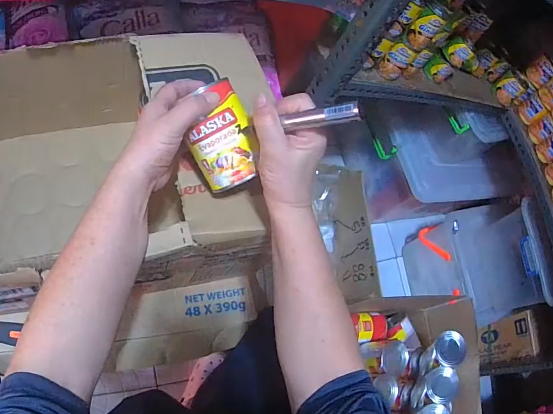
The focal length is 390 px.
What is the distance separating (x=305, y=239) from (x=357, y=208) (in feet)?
2.234

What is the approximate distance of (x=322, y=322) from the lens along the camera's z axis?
353 mm

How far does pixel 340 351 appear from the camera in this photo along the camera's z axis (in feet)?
1.156

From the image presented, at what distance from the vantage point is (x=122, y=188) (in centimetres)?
32.8

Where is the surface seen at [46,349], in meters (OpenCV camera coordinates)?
(-0.160, 0.103, 0.232)

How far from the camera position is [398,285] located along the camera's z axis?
4.076 ft

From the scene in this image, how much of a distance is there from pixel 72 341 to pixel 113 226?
10.5 centimetres

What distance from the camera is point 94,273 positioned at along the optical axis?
0.282 m

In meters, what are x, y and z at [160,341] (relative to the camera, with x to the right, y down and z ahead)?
(-0.160, 0.194, 0.521)

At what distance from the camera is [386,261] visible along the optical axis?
49.46 inches

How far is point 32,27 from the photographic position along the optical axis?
494mm

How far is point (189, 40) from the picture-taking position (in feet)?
1.639

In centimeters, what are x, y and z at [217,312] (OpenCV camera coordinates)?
(-8.6, 15.9, 57.0)

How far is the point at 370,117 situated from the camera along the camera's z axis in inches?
43.95
